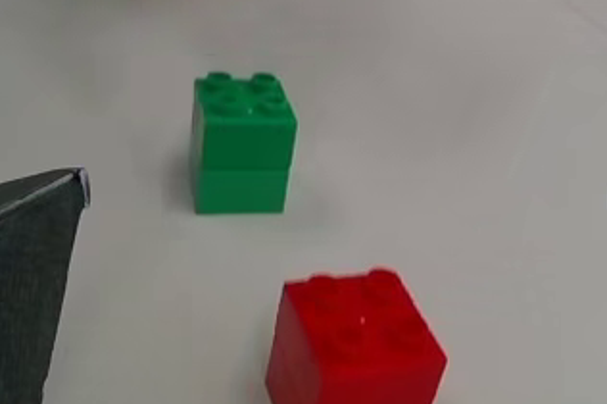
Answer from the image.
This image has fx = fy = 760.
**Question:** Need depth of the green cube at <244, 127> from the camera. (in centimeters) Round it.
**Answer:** It's 23 centimeters away.

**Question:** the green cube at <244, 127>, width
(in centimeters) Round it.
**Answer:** Probably around 3 centimeters.

